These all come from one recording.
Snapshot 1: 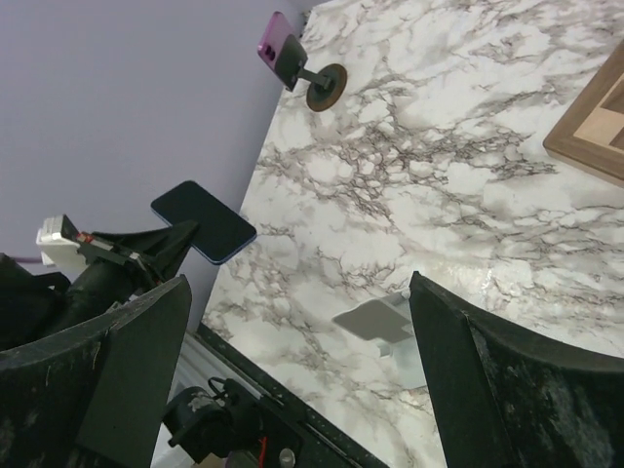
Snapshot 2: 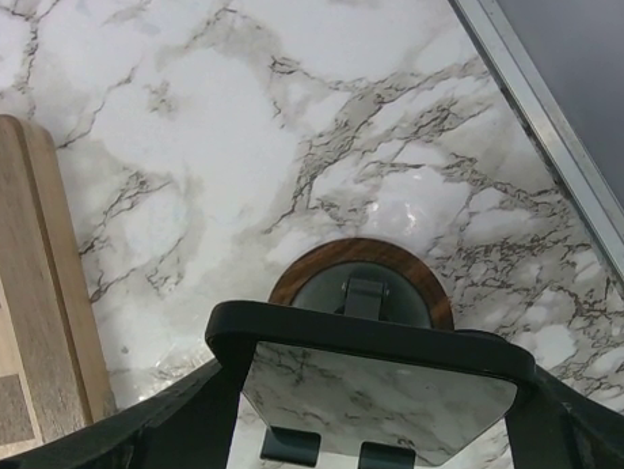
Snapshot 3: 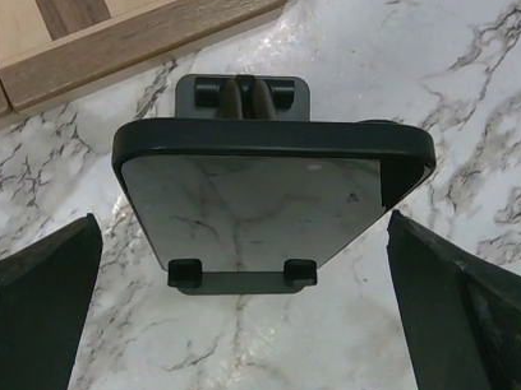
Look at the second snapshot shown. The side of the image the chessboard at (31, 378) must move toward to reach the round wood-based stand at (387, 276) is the right.
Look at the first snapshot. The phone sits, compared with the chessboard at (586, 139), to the left in the photo.
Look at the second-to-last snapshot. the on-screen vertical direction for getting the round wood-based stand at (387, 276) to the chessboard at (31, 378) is down
